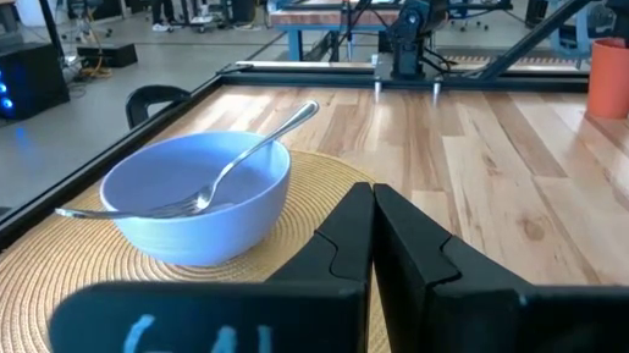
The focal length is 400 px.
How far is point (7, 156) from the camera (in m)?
2.651
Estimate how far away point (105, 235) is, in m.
0.394
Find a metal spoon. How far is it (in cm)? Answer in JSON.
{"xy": [189, 207], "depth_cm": 37.0}
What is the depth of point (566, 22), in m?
0.726
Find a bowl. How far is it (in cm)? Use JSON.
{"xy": [176, 165], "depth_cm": 40.1}
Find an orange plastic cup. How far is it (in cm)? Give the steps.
Pixel: (619, 64)
Endpoints: (618, 117), (625, 48)
Apparent size = √((625 - 618)² + (117 - 48)²) = 69 px
True size ≈ 11.3 cm
Distance from the camera = focal length · true size / apparent size = 400 · 11.3 / 69 = 65.5 cm
